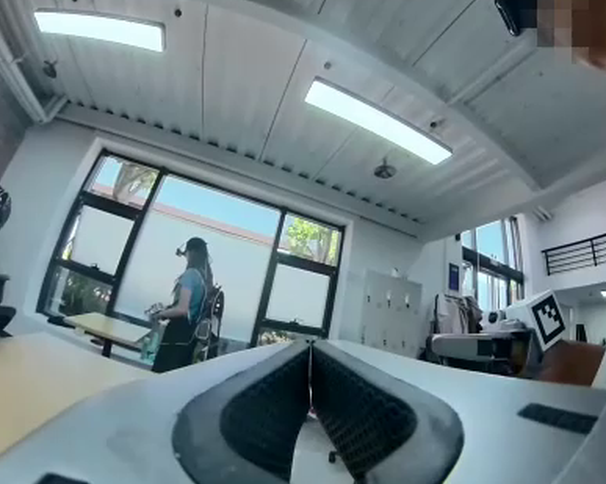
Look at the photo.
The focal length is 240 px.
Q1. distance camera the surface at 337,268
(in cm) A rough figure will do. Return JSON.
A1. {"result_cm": 316}

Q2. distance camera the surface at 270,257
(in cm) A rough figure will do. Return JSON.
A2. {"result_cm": 289}

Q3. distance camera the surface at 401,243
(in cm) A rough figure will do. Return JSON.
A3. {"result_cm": 335}

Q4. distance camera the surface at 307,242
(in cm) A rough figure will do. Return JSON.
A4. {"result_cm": 312}

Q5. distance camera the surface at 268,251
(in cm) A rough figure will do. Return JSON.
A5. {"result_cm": 291}

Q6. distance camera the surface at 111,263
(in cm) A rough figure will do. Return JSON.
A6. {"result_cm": 220}

